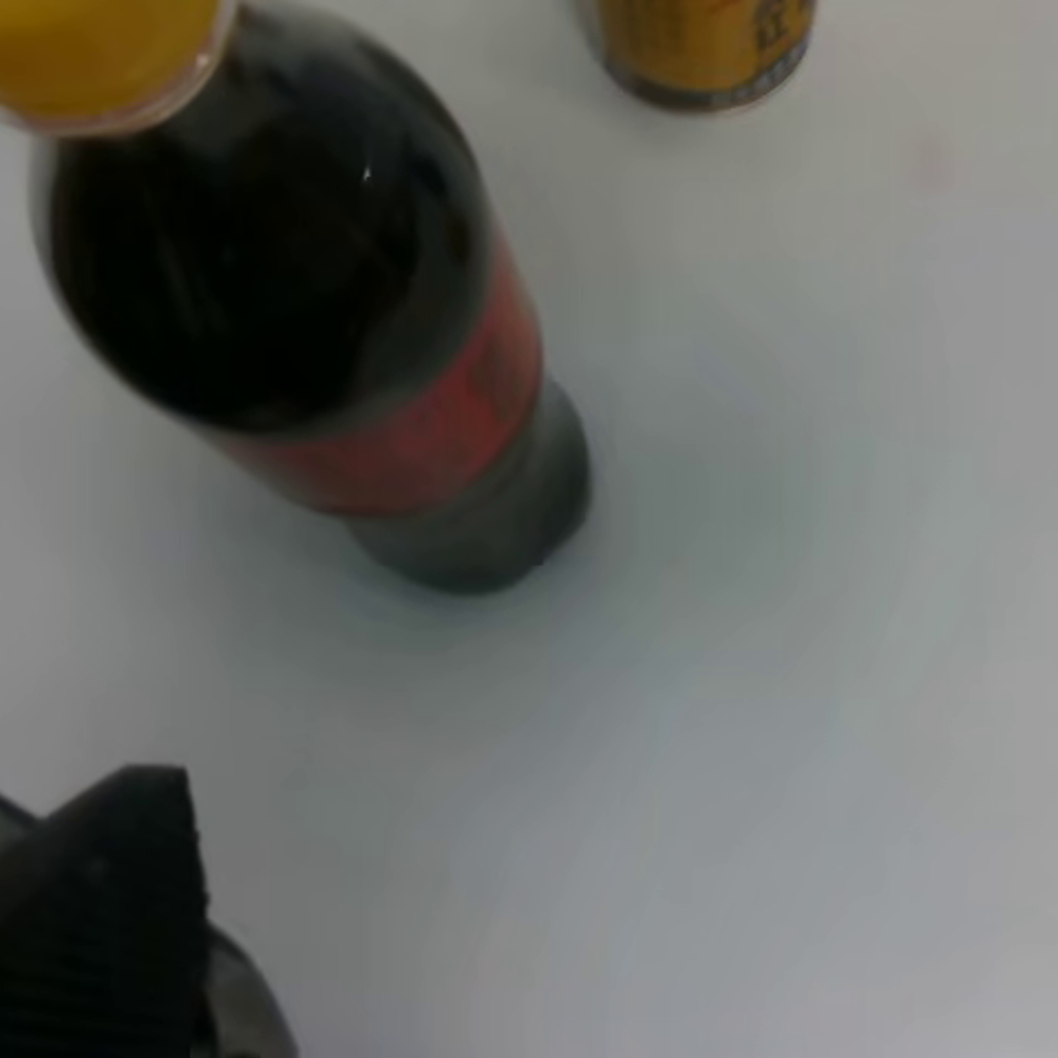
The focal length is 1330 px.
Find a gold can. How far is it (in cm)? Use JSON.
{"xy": [707, 56], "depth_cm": 33.9}
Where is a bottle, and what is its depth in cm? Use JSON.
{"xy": [274, 248], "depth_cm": 16.4}
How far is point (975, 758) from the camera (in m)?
0.338
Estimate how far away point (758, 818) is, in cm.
33.4
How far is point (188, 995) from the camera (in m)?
0.115
